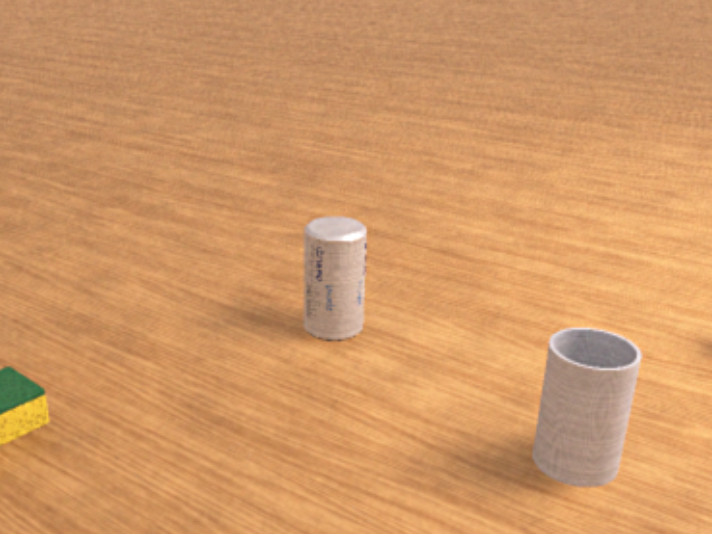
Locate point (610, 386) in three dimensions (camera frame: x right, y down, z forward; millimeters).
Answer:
(193, 91, 647)

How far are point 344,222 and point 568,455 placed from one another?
13.30 inches

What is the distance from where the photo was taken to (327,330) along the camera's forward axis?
2.898 feet

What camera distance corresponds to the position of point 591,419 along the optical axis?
2.161 feet

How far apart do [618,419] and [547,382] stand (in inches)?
2.34

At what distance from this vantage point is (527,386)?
824 mm

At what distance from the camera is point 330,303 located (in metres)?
0.870

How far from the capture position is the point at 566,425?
669mm

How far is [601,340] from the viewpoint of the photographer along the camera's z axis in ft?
2.301

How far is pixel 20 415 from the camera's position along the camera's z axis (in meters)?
0.700

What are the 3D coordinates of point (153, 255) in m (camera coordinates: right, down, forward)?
(-0.273, -0.015, 1.093)

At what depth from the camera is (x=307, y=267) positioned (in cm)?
87.0

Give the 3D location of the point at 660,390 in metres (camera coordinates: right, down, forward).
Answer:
(0.294, 0.120, 0.828)

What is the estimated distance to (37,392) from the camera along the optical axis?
0.709 meters
